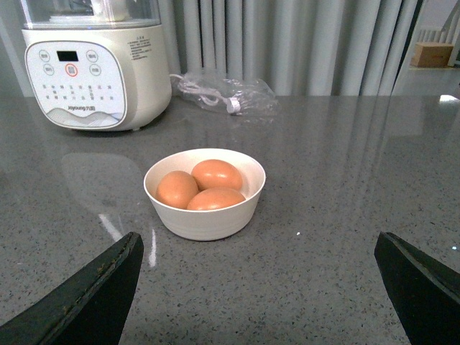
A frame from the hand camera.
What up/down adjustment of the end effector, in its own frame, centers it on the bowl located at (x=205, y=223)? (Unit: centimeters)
down by 8.7 centimetres
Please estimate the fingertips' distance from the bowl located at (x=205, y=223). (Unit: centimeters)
14.7 centimetres
